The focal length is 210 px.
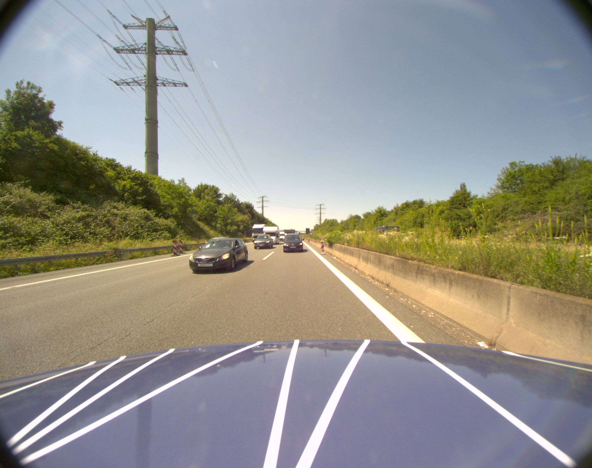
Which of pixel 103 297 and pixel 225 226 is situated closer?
pixel 103 297

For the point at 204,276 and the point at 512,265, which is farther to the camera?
the point at 204,276

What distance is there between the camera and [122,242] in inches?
698

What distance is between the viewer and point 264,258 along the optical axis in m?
14.7

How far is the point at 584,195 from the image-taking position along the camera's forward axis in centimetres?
1987

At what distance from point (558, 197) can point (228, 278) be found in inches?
1329

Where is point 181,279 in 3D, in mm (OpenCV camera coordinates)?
(-4560, 1693, 8191)

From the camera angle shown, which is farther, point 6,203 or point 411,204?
point 411,204

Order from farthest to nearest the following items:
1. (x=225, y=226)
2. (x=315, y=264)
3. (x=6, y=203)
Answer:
1. (x=225, y=226)
2. (x=6, y=203)
3. (x=315, y=264)

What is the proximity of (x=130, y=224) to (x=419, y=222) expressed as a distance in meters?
49.3

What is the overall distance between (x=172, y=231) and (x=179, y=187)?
8696mm

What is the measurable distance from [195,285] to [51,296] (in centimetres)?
399

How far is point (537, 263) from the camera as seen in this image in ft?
9.63

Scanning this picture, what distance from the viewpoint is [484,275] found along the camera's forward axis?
3368 mm

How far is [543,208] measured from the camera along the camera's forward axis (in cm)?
2345

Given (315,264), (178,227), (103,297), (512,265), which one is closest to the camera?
(512,265)

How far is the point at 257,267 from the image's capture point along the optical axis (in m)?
10.9

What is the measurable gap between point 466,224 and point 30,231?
4544cm

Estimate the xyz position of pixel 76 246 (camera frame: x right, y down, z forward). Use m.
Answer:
(-15.28, 0.69, 14.37)

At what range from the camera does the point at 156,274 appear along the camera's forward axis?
379 inches

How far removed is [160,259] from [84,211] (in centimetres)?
1050

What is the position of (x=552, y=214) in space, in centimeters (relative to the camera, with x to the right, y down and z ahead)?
(2649, -221, 2153)

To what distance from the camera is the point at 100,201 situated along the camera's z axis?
22108mm
